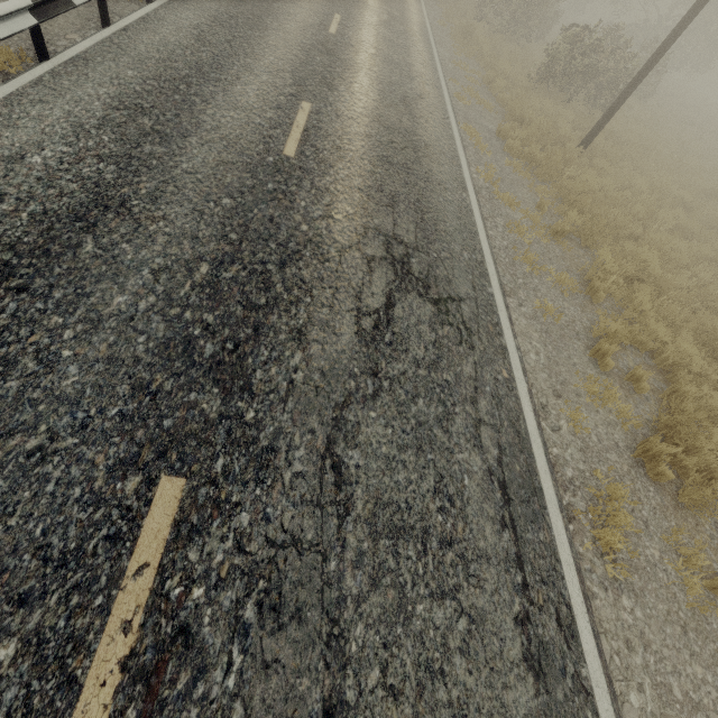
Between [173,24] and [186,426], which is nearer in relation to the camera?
[186,426]

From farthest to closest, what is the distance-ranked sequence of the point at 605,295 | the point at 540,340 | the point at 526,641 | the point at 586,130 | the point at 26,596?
1. the point at 586,130
2. the point at 605,295
3. the point at 540,340
4. the point at 526,641
5. the point at 26,596

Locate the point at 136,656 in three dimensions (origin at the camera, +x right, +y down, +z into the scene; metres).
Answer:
(-1.31, 1.75, 2.11)

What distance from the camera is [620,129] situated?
630 inches

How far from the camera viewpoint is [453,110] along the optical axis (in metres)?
10.3

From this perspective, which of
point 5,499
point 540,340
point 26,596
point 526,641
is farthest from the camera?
point 540,340

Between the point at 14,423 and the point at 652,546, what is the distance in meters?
6.23

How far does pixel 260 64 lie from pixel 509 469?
891cm

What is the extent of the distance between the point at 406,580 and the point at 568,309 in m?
5.55

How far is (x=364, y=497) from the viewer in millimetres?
3084

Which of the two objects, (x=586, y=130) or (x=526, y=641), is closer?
(x=526, y=641)

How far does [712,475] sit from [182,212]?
7.62 m

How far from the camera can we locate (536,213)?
8312 millimetres

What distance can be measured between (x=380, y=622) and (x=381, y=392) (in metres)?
1.95

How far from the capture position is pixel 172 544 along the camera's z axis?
246 centimetres

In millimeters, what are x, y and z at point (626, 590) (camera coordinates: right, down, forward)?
(2734, 2367, 3668)

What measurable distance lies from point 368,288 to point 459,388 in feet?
5.51

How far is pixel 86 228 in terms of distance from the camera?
376 cm

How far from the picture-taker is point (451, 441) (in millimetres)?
3742

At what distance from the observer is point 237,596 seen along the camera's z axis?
7.95ft

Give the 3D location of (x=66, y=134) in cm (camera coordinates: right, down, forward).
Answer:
(-368, -283, 452)

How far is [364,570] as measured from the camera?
9.09ft

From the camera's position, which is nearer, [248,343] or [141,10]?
[248,343]
